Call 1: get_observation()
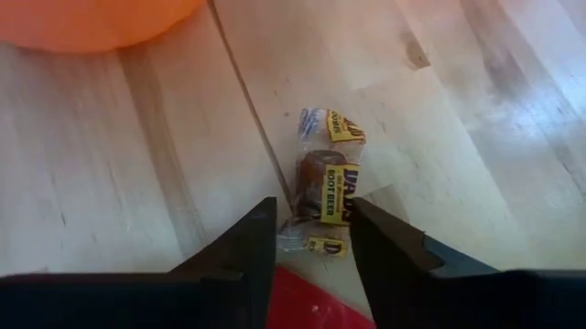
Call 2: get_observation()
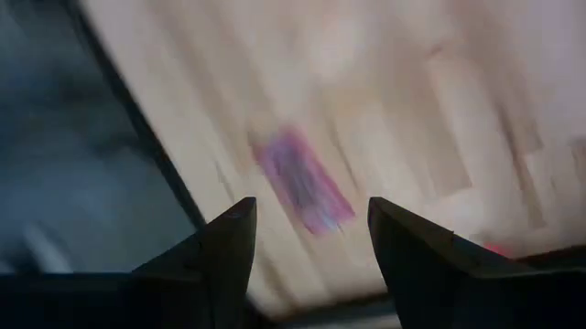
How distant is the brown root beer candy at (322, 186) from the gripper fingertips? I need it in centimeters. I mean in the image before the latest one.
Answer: 1.2 centimetres.
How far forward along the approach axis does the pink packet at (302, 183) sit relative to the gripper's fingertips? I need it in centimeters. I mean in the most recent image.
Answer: 18.6 centimetres.
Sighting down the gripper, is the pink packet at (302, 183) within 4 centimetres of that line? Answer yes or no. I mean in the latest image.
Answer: No.
